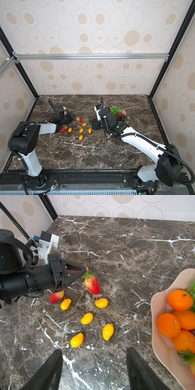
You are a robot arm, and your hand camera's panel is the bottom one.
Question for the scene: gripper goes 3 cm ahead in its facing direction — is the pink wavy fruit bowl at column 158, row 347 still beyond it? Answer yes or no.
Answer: yes
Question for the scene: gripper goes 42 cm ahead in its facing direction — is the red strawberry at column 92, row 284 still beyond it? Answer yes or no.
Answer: no
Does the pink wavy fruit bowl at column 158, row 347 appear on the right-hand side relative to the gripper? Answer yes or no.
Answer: yes
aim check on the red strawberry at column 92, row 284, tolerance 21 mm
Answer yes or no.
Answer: no
